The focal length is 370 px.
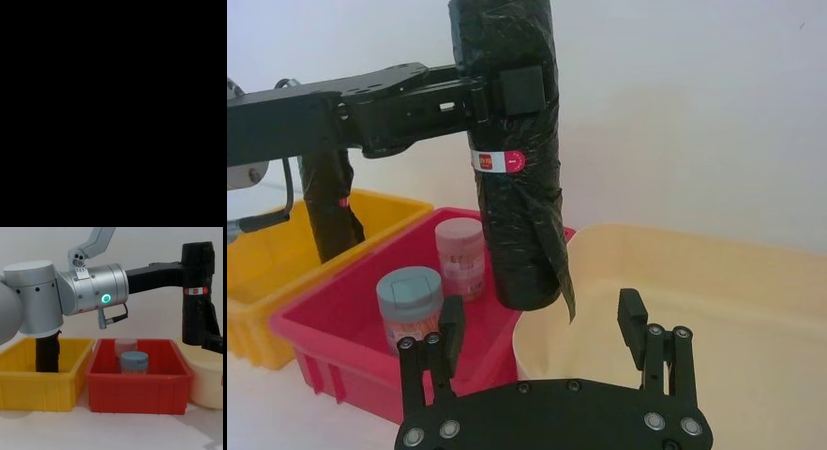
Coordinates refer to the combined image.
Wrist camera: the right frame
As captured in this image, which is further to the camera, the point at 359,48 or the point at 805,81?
the point at 359,48

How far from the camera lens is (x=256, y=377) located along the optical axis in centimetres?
30.9

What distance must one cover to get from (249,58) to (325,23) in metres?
0.196

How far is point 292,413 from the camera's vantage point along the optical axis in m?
0.280

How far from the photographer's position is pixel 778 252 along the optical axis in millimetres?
364

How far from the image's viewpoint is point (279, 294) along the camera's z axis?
297mm

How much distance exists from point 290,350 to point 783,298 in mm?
475

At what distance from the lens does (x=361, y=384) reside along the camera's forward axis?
0.864 feet

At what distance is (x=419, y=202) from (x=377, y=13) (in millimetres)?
268

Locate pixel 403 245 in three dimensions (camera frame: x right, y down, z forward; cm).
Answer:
(-13.4, 2.2, 39.6)

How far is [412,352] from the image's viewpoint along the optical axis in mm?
145

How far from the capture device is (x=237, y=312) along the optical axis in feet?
0.919

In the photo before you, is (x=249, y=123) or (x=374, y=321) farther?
(x=374, y=321)

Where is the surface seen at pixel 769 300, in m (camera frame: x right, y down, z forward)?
(0.251, 0.079, 0.380)

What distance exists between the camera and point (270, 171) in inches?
28.22

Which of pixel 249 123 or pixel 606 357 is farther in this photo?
pixel 606 357

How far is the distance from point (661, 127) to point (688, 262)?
160 mm
